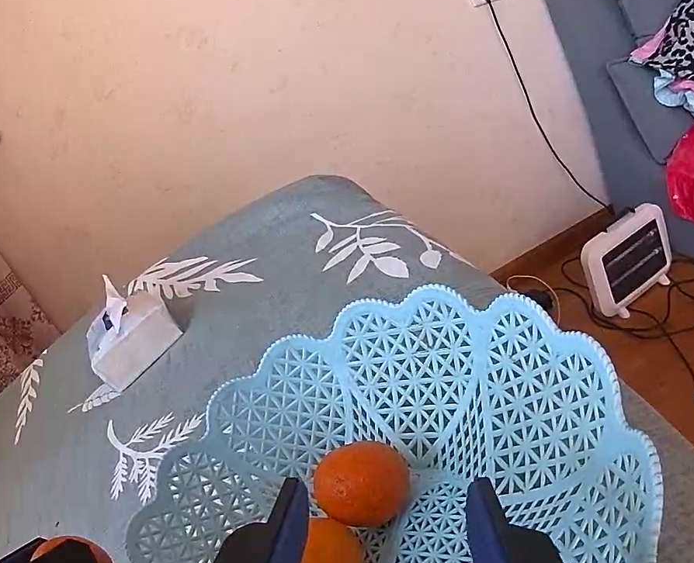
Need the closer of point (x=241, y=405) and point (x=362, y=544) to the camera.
Point (x=362, y=544).
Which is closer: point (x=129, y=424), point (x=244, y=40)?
Point (x=129, y=424).
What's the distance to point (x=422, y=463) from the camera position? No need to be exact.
Approx. 194 mm.
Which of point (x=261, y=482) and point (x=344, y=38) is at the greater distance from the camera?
Point (x=344, y=38).
